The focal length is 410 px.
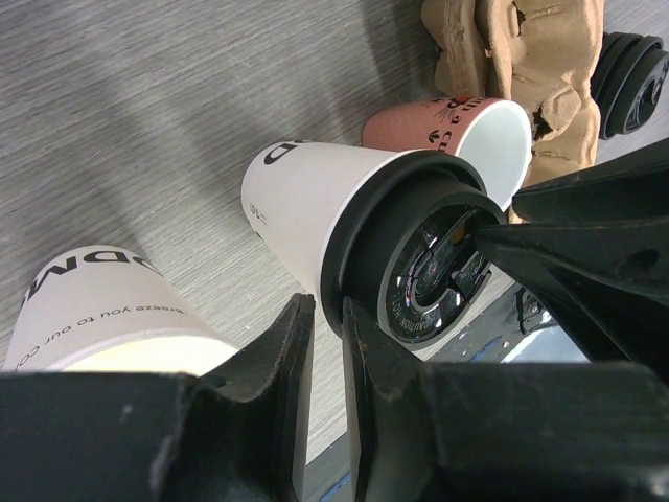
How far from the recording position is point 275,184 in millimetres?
197

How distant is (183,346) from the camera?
0.425ft

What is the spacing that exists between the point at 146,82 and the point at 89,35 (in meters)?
0.028

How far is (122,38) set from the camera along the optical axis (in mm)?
181

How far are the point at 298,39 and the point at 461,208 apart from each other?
14.0cm

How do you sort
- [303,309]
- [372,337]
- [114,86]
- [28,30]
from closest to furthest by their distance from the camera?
1. [372,337]
2. [303,309]
3. [28,30]
4. [114,86]

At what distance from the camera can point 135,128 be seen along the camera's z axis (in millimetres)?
197

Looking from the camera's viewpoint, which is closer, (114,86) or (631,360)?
(631,360)

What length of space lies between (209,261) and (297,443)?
178 millimetres

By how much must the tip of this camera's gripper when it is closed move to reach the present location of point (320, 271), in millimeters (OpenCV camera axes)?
(-2, -12, 1)

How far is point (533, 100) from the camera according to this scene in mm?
260

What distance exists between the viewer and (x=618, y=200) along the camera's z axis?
0.123 m

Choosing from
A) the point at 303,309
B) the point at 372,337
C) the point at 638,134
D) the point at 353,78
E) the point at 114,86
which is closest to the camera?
the point at 372,337

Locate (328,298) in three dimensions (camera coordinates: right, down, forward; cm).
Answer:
(-0.2, 1.7, 15.1)

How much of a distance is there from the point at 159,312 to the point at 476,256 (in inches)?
4.90

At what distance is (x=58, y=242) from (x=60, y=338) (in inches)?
3.61

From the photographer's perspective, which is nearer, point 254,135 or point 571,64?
point 254,135

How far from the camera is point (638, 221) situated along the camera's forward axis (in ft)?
0.310

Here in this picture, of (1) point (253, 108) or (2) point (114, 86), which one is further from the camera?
(1) point (253, 108)

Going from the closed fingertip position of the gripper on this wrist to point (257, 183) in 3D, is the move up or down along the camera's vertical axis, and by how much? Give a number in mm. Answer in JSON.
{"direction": "up", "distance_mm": 55}

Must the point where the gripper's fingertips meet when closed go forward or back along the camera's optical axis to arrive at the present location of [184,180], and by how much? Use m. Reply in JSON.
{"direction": "forward", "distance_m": 0.069}

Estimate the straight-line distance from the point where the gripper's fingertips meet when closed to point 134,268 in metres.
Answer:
0.092

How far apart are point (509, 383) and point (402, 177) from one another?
0.122 meters

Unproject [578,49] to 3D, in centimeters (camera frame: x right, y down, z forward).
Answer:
(16.0, -13.4, 26.7)

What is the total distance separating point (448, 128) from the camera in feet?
0.680

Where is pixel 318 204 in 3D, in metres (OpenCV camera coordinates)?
(-0.007, -0.019, 0.160)

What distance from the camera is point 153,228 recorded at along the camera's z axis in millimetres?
219
